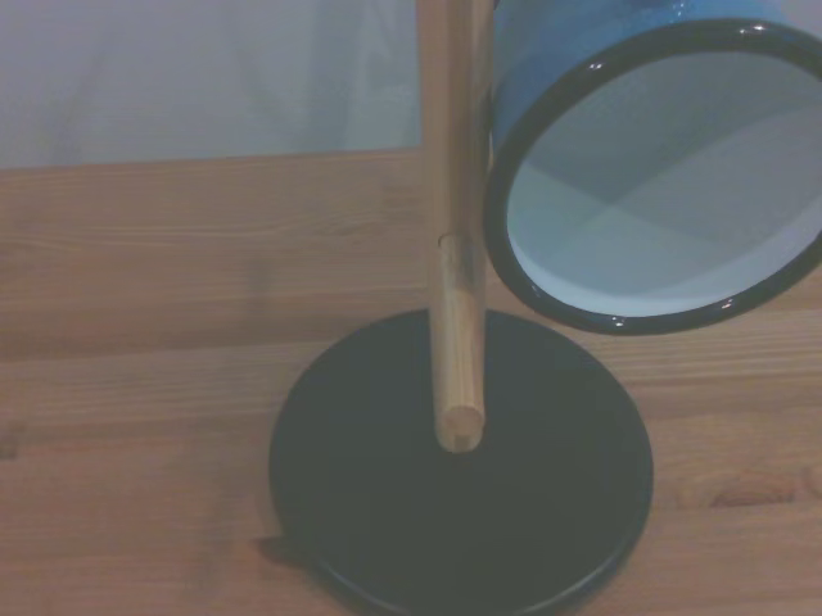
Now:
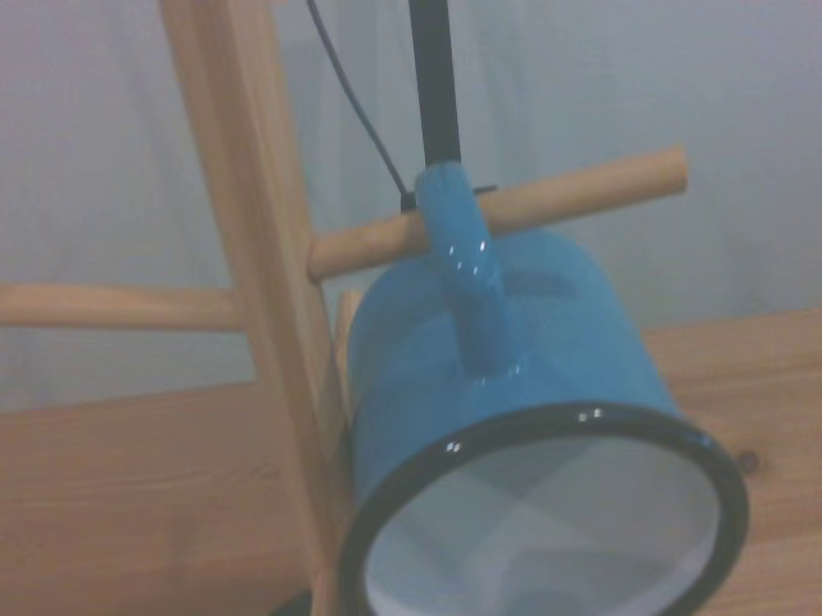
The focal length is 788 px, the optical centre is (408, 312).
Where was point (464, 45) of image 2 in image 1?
out of view
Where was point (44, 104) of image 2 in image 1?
out of view
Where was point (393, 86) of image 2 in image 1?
out of view
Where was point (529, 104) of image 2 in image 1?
out of view
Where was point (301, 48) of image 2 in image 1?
out of view
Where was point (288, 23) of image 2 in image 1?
out of view
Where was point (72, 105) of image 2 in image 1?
out of view
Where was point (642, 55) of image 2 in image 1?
out of view
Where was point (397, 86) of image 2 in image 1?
out of view
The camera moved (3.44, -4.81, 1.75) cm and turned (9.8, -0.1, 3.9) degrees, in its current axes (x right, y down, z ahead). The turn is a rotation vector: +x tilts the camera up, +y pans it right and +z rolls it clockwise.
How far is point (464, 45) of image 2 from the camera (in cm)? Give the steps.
Same point in image 1: out of view, so can't triangulate
Depth ≈ 69.3 cm
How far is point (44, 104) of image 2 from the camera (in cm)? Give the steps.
Same point in image 1: out of view, so can't triangulate
Depth ≈ 69.7 cm
